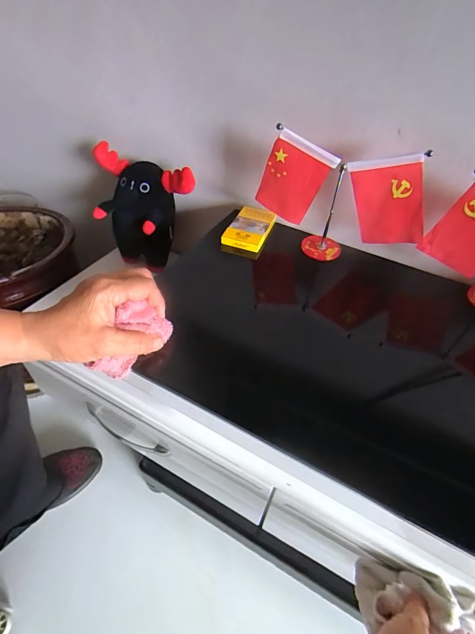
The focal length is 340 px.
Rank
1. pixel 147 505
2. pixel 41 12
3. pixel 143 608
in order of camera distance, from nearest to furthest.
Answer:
pixel 41 12, pixel 143 608, pixel 147 505

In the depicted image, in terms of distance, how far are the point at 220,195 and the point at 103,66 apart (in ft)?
0.867

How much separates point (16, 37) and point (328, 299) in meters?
0.667

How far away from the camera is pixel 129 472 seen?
0.651 meters

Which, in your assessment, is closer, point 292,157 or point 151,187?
point 292,157

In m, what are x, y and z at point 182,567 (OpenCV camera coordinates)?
(-0.092, 0.420, 0.581)

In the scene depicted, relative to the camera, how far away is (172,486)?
57.3 centimetres

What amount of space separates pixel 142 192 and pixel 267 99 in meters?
0.242

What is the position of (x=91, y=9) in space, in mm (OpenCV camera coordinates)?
(-205, -432, 465)

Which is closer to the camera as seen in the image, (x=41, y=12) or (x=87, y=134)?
(x=41, y=12)

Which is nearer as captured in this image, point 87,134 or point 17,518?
point 17,518

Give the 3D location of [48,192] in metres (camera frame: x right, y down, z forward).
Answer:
(-0.446, -0.294, 0.795)

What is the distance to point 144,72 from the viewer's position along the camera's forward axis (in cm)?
51.1

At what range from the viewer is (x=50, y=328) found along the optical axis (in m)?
0.290

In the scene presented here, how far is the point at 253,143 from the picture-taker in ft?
1.712

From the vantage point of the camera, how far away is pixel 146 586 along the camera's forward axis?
22.42 inches

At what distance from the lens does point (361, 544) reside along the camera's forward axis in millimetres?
387

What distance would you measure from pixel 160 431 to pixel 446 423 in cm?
56.7

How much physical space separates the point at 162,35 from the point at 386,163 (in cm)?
36.4

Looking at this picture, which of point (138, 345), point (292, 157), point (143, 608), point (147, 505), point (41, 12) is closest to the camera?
point (138, 345)

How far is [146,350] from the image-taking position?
12.60 inches

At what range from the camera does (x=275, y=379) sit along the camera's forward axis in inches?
31.68

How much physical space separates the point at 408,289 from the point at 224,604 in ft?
1.852
